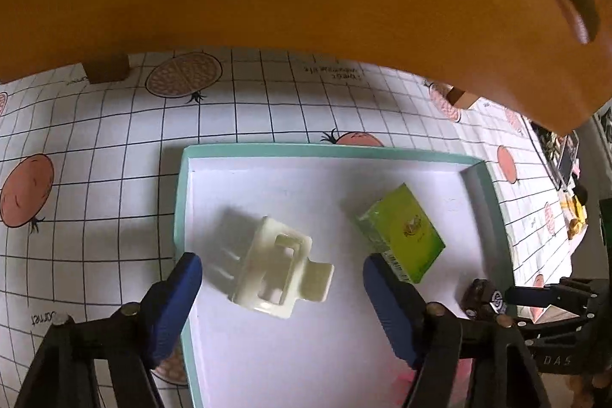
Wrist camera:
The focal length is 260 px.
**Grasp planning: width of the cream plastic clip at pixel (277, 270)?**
5.2 centimetres wide.

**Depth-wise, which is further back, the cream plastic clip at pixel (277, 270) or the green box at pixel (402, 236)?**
I'd go with the green box.

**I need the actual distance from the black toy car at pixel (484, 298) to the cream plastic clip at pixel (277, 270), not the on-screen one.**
It comes to 20.2 centimetres.

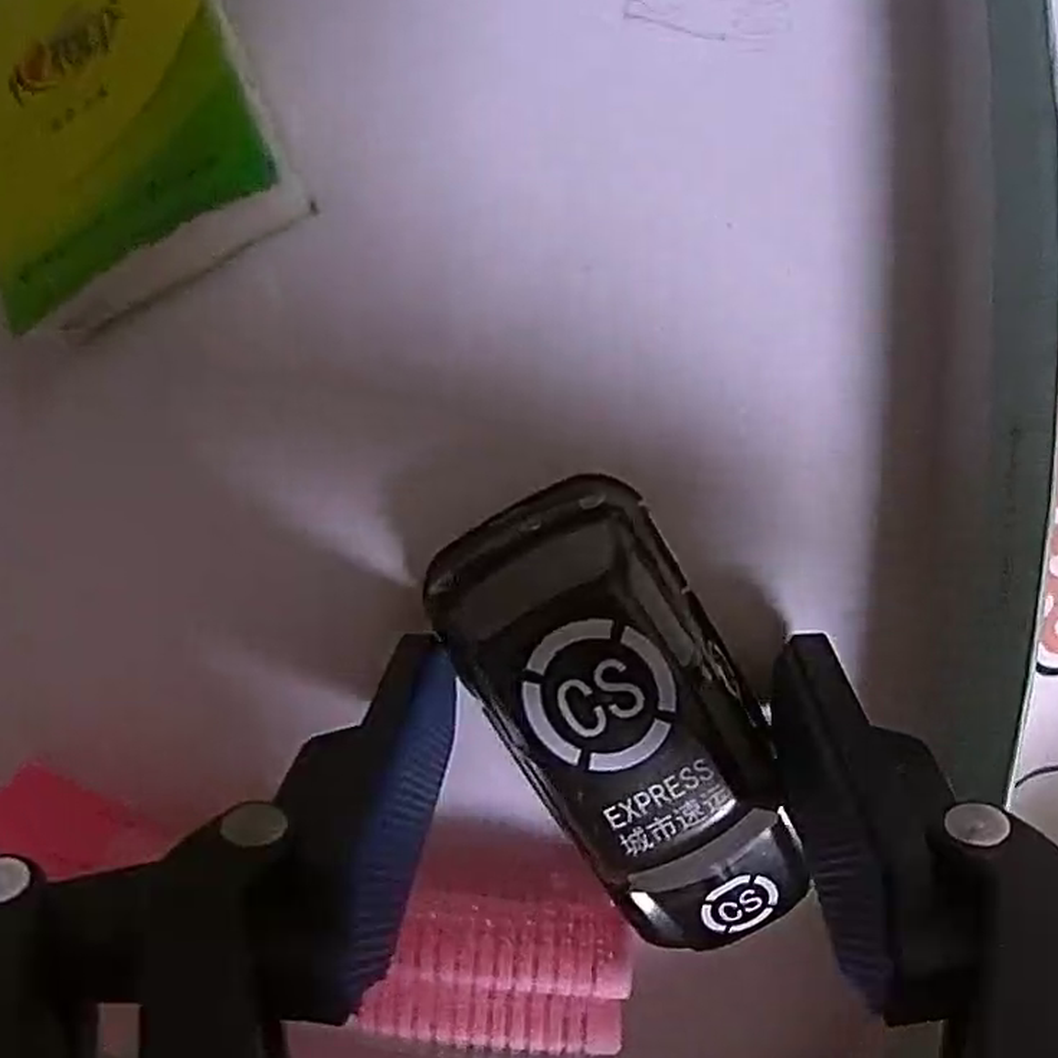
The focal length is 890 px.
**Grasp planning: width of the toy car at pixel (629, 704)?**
3.0 centimetres wide.

